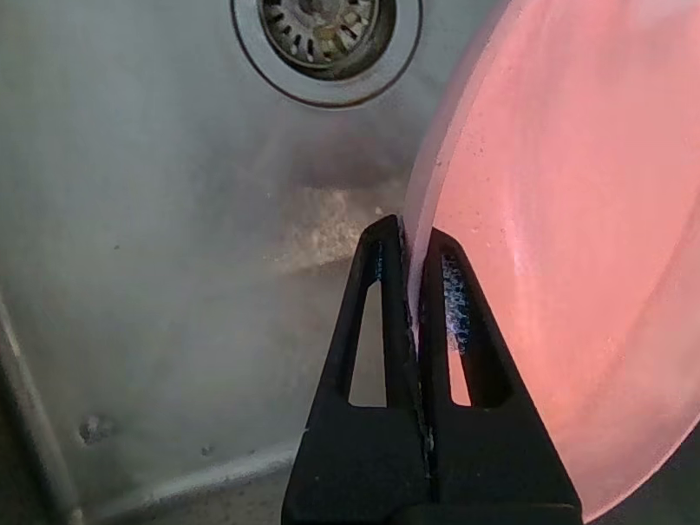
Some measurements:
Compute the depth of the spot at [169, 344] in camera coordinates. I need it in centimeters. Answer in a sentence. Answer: From the lens, the spot at [169, 344] is about 34.4 cm away.
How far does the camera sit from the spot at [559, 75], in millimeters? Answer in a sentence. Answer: The estimated depth of the spot at [559, 75] from the camera is 152 mm.
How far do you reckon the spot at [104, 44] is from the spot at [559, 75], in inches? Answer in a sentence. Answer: The vector from the spot at [104, 44] to the spot at [559, 75] has a length of 10.2 in.
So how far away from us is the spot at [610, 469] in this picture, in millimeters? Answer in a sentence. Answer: Seen from the camera, the spot at [610, 469] lies at a depth of 195 mm.
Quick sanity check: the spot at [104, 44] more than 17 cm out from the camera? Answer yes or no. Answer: Yes
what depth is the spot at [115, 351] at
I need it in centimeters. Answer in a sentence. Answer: Along the camera's viewing axis, the spot at [115, 351] is 33.5 cm out.
